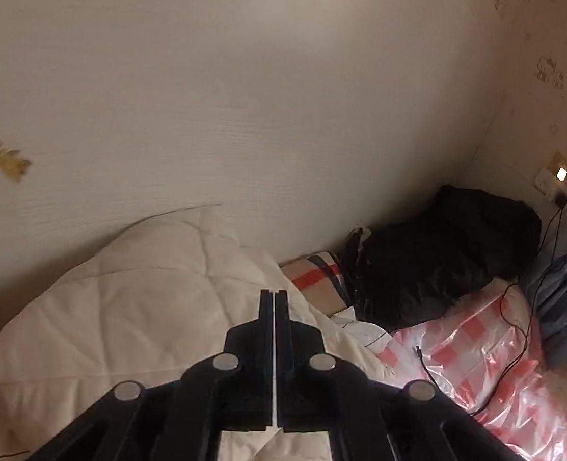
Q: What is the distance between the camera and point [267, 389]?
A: 7.3 cm
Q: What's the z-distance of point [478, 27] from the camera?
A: 50.8 cm
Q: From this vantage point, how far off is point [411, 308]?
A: 54.9 cm
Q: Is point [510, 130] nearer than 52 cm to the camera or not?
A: no
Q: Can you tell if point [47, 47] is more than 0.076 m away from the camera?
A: yes
